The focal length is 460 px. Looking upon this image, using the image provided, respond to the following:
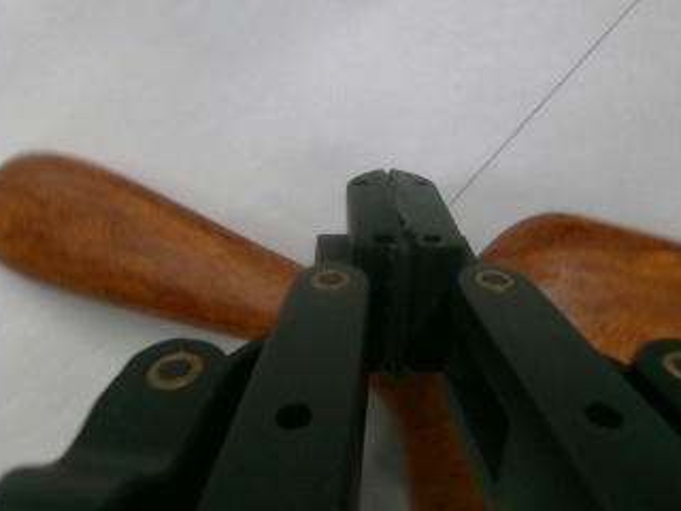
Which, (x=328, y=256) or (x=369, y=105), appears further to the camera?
(x=369, y=105)

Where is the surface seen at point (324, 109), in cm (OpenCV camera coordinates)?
(-0.4, -4.1, 12.9)

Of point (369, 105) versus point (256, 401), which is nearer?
point (256, 401)

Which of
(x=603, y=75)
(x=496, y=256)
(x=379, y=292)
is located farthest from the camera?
(x=603, y=75)

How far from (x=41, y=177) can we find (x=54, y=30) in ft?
0.160

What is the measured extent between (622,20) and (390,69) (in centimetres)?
7.7

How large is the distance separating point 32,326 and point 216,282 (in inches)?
2.04

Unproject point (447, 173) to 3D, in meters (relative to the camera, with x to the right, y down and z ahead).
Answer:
(0.031, -0.023, 0.130)

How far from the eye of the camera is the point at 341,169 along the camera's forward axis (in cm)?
12.8

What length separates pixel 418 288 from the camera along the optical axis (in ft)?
0.276

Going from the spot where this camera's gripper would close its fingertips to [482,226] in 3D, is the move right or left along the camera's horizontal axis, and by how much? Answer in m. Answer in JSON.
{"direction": "right", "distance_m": 0.032}

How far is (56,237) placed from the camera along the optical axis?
10.3cm

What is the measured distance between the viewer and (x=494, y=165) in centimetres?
13.2

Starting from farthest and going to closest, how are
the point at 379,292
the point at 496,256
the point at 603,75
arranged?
the point at 603,75 > the point at 496,256 > the point at 379,292

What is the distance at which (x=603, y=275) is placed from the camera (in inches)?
4.35

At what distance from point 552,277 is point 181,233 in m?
0.088

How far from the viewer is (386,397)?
108 millimetres

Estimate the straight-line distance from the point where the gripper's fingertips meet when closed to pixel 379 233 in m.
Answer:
0.018

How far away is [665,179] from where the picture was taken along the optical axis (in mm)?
135

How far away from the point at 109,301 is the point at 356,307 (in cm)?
7.3

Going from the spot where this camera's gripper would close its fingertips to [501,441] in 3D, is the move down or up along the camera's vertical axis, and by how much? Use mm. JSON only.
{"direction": "down", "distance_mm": 33}

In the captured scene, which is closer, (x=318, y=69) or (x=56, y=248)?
(x=56, y=248)

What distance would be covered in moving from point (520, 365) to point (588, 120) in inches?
4.21

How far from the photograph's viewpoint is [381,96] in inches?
5.17

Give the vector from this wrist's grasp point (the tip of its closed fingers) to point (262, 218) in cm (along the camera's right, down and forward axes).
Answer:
(-2.9, -0.5, 1.7)

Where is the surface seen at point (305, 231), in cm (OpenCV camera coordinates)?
(-0.9, -0.7, 12.5)

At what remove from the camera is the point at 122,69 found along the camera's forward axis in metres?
0.126
